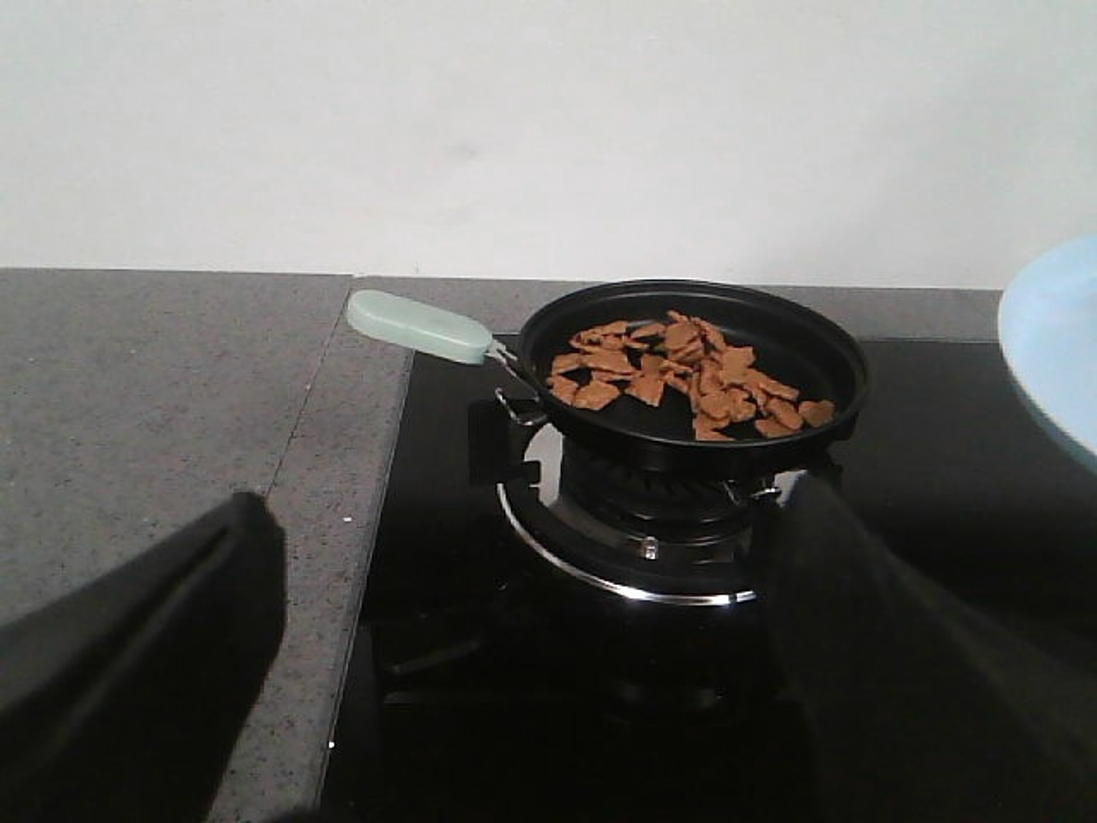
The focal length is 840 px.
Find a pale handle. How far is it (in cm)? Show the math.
Location: (389, 318)
Edge pixels: (349, 306), (489, 347)
Size in pixels = sqrt((489 - 349)**2 + (347 - 306)**2) = 146 px
True size ~ 6.3 cm
Depth = focal length * true size / size in pixels = 840 * 6.3 / 146 = 36.2 cm
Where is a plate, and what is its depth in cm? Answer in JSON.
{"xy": [1049, 304], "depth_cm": 38.6}
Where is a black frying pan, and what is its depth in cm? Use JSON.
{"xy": [801, 347], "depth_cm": 44.8}
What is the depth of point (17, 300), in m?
0.621
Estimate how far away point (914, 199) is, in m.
0.664
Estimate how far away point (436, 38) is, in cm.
59.0
